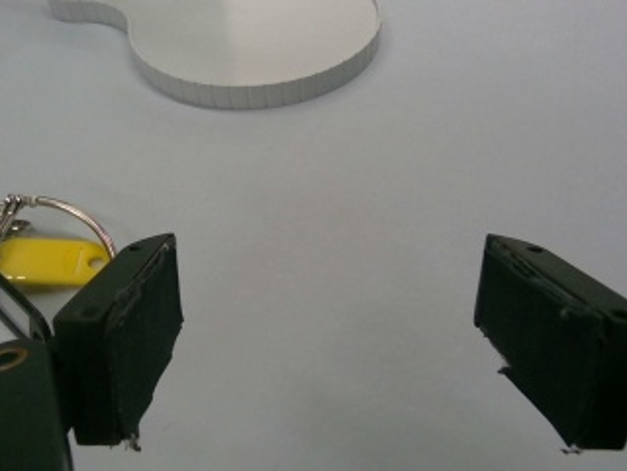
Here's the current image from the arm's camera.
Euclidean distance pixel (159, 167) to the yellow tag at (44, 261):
0.07 m
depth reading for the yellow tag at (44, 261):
0.17 m
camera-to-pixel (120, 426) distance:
0.07 m
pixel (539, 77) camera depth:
0.26 m
